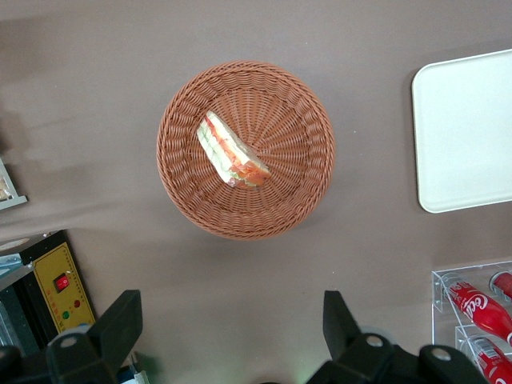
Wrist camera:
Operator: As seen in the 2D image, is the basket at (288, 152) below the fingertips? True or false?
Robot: False.
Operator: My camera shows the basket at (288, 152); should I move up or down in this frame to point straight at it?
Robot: Up.
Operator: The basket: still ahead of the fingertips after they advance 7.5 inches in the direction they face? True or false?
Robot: True.
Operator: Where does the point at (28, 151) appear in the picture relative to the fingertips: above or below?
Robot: Above.
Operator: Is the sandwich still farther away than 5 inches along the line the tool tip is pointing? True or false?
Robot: True.
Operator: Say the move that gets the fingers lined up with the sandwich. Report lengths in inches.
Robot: Left 1.0 inches and up 2.6 inches.
